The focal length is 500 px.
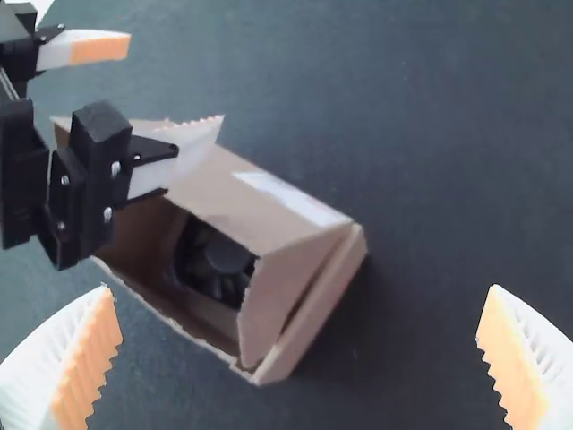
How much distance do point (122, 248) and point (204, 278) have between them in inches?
2.86

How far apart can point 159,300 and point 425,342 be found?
0.712 ft

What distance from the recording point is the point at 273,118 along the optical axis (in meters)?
0.456

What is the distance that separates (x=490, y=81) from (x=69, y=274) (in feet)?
1.513

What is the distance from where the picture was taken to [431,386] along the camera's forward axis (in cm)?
36.3

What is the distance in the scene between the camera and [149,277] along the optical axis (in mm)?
423

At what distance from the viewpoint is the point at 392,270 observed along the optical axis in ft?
1.300

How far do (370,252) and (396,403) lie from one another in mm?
128

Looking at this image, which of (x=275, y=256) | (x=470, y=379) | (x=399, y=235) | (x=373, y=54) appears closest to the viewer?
(x=275, y=256)

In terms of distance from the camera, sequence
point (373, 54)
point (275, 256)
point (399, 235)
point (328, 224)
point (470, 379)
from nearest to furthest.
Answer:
point (275, 256)
point (328, 224)
point (470, 379)
point (399, 235)
point (373, 54)

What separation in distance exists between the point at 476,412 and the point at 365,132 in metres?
0.265

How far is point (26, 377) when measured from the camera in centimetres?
9.1

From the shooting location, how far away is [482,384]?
35.5 centimetres

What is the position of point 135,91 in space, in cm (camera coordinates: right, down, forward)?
(-17.3, -14.7, 50.0)

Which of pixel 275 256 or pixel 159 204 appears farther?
pixel 159 204

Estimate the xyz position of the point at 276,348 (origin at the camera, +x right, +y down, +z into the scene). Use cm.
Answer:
(-1.1, 7.8, 30.8)

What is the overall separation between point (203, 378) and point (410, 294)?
18.8cm

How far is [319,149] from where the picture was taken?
438mm

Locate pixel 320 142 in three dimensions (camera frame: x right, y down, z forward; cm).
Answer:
(2.5, -7.4, 43.9)

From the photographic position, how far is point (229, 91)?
18.67 inches

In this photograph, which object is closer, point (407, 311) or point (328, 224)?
point (328, 224)

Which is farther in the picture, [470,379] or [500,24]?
[500,24]

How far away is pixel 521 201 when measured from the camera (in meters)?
0.388
